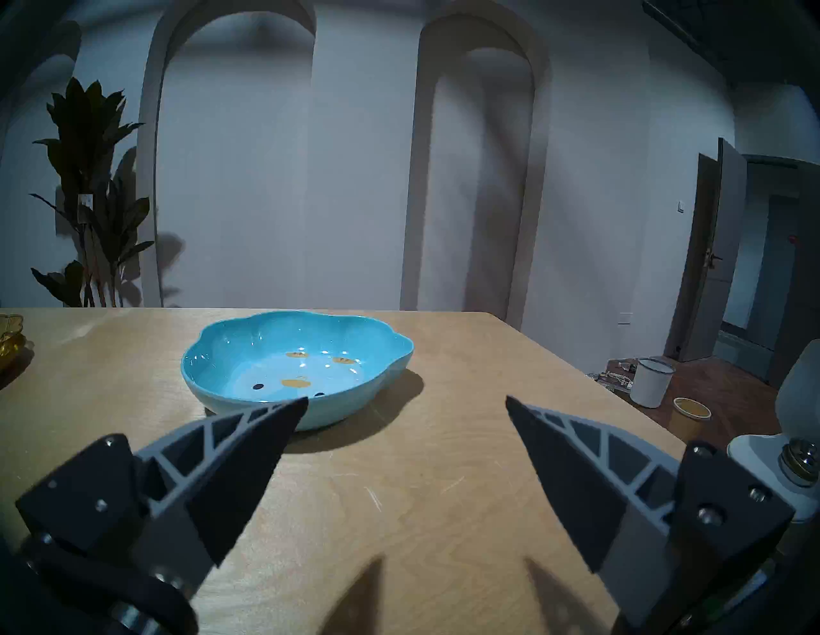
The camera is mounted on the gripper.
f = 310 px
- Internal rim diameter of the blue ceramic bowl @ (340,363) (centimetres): 21.7
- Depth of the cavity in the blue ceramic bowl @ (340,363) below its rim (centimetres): 4.8
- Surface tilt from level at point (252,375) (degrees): 1
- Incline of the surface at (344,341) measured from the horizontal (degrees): 65
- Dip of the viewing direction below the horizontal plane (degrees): 17
